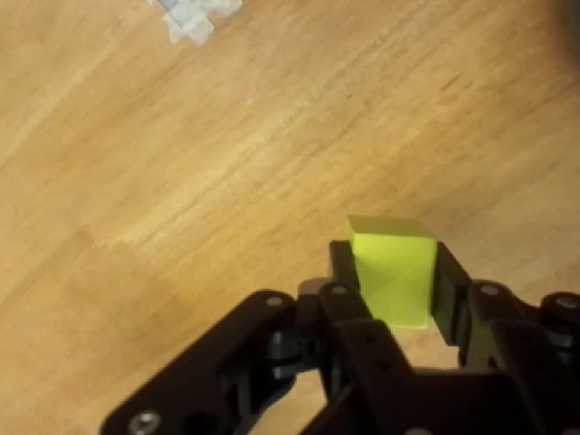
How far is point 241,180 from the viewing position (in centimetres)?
24.3

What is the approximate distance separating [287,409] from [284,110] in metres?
0.198

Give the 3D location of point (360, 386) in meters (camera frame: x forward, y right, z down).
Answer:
(0.082, 0.013, 0.032)

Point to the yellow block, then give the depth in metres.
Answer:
(397, 278), 0.151 metres

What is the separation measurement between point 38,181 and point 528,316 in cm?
26.2

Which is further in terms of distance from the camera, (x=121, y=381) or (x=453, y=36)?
(x=121, y=381)

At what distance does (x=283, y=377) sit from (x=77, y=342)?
0.239 meters

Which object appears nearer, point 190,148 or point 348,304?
point 348,304

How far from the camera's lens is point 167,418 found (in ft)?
0.268

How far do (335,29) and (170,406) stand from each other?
0.179 m

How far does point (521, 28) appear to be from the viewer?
0.193m

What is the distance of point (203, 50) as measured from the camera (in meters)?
0.221

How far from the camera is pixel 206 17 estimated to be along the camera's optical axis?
0.703 ft

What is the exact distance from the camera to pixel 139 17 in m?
0.220

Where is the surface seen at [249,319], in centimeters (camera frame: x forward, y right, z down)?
(11.2, -1.0, 2.6)

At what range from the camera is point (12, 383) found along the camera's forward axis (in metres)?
0.333

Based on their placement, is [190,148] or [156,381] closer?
[156,381]

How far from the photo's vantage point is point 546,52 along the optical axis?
19.4cm
